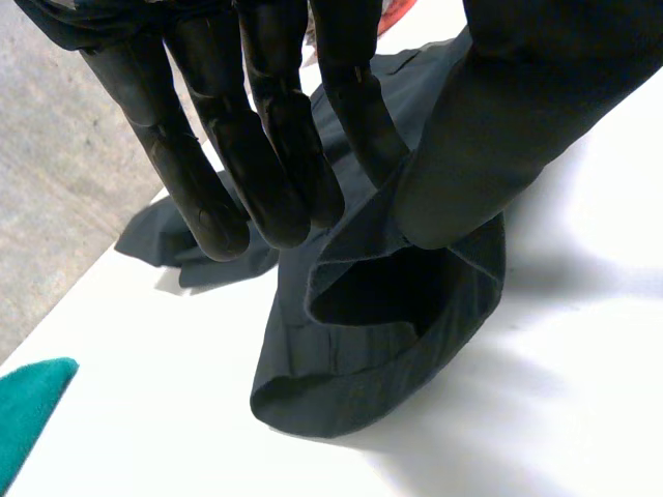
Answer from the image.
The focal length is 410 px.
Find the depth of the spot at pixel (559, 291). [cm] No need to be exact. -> 23
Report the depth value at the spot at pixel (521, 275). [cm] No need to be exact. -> 25
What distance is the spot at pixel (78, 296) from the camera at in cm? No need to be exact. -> 69
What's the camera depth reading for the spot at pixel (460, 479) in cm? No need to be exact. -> 19
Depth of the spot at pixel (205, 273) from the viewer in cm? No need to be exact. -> 45
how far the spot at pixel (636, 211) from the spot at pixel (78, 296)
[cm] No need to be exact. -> 77
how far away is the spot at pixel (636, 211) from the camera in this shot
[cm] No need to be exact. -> 23
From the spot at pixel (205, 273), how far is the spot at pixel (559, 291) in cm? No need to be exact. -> 35
